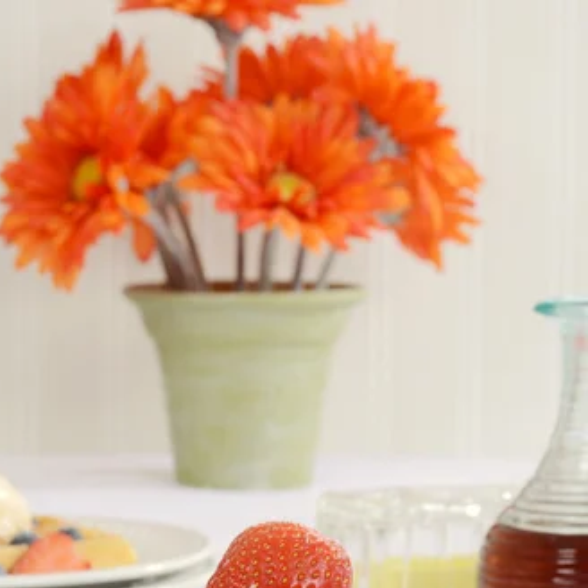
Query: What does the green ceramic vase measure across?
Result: 4.1 in
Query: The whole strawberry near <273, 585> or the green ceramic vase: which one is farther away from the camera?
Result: the green ceramic vase
